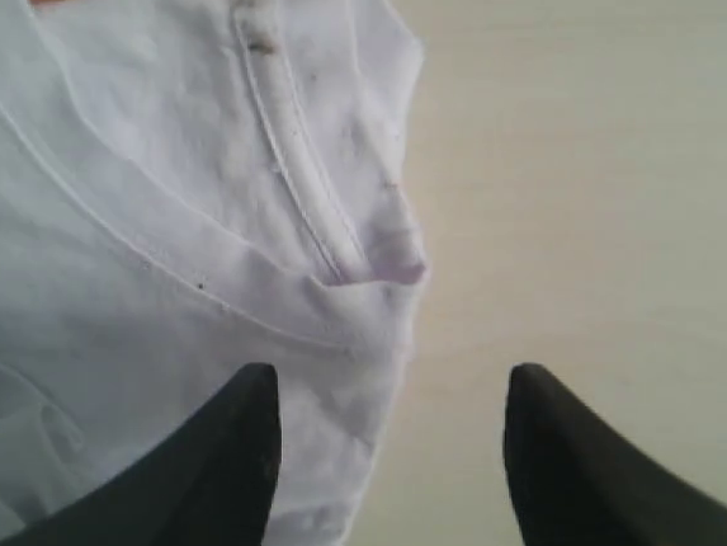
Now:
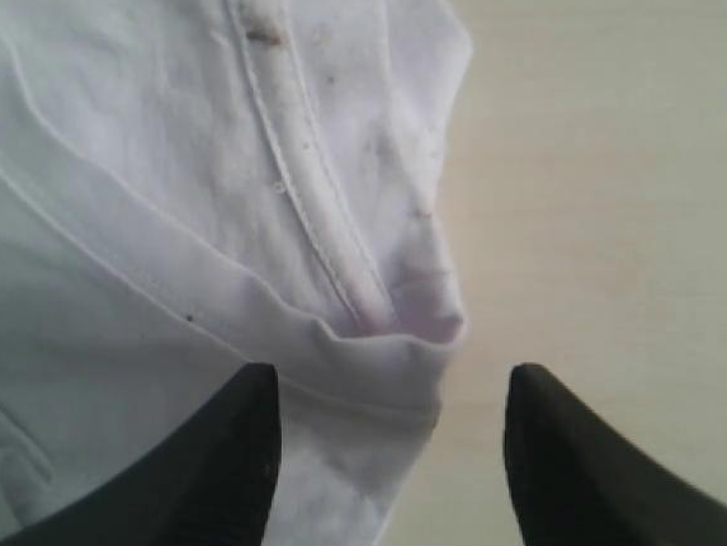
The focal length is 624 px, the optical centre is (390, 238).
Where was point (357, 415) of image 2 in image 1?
[343, 362]
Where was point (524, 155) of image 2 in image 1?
[468, 137]
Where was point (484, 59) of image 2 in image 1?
[431, 62]
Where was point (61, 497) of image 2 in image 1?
[87, 456]
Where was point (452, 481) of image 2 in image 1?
[427, 422]
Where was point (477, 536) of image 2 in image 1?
[451, 472]
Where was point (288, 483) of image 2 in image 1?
[287, 428]
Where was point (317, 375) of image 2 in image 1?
[309, 326]
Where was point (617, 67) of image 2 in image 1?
[533, 65]
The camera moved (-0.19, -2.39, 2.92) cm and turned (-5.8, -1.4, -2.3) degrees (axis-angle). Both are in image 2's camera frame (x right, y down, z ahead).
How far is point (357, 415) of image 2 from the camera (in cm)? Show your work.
Same point in image 1: (343, 362)
Lens distortion: small
Without the rotation = (343, 362) rotated by (5.8, 1.4, 2.3) degrees = (355, 296)
Parallax in y = 296 - 415 = -119 px
Pixels from centre = 296 - 238 = 58 px
Depth = (focal length × move down - pixels from centre × move ahead) / parallax = (624 × (-2.39) - 58 × 2.92) / (-119) = (-1491.36 - 169.36) / (-119) = -1660.72 / (-119) = 14.0 cm
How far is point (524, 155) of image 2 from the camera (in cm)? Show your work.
Same point in image 1: (468, 137)
Lens distortion: small
Without the rotation = (468, 137) rotated by (5.8, 1.4, 2.3) degrees = (491, 74)
Parallax in y = 74 - 155 = -81 px
Pixels from centre = 74 - 238 = -164 px
Depth = (focal length × move down - pixels from centre × move ahead) / parallax = (624 × (-2.39) - (-164) × 2.92) / (-81) = (-1491.36 - (-478.88)) / (-81) = -1012.48 / (-81) = 12.5 cm
